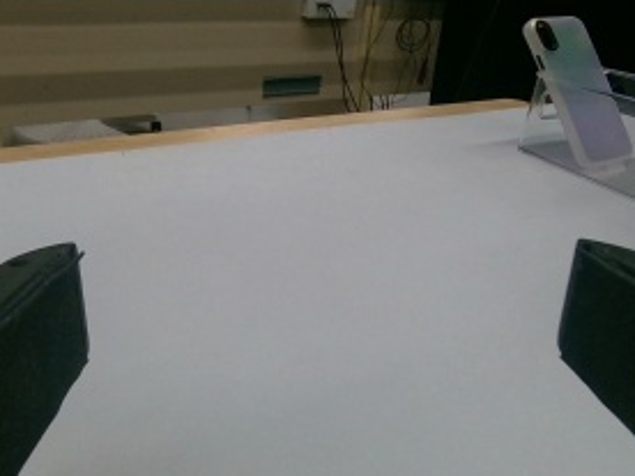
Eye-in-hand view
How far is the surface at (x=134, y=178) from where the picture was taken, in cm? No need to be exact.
36 centimeters from the camera.
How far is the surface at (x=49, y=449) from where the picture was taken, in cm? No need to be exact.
17 centimeters from the camera.
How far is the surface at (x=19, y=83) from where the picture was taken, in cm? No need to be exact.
121 centimeters from the camera.
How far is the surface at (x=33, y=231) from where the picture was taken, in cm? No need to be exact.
29 centimeters from the camera.
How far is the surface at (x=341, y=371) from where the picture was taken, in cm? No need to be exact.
22 centimeters from the camera.
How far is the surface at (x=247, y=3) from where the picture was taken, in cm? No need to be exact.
141 centimeters from the camera.
